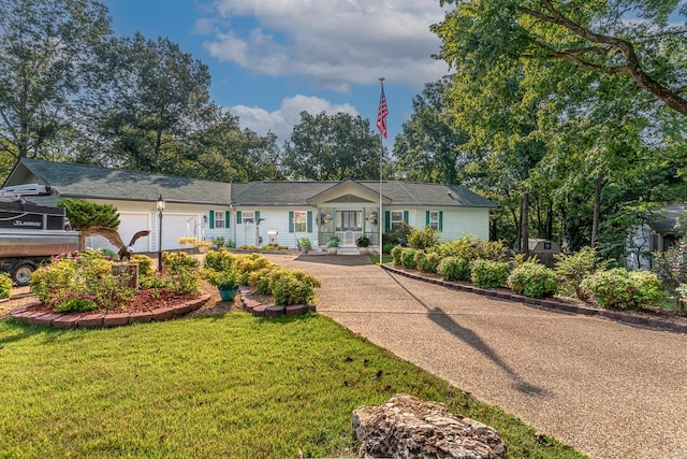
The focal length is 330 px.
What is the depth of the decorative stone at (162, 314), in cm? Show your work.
Endpoints: (152, 315), (173, 313)
Actual span ≈ 37.5 cm
Span in the image = √((173 - 152)² + (315 - 313)²) = 21 px
Depth = focal length × actual span / span in the image = 330 × 37.5 / 21 = 589.3 cm
